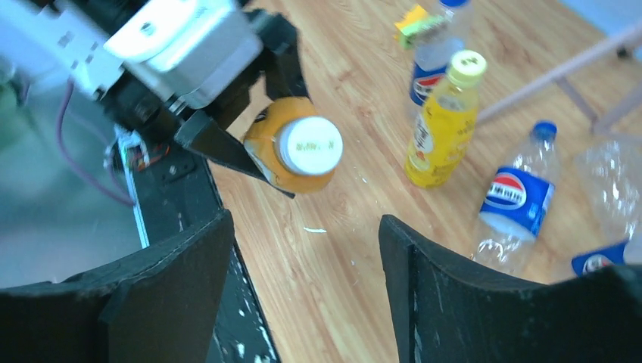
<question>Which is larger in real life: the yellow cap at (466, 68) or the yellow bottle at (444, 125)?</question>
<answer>yellow bottle</answer>
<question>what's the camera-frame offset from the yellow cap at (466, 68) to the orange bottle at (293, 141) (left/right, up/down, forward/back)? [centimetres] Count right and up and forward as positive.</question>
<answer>-14.6, -8.1, -12.6</answer>
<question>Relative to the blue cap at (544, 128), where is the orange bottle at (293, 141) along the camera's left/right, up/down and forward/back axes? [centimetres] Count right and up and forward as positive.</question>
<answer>-32.9, -5.2, -28.4</answer>
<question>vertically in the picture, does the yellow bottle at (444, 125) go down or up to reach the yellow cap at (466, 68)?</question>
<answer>up</answer>
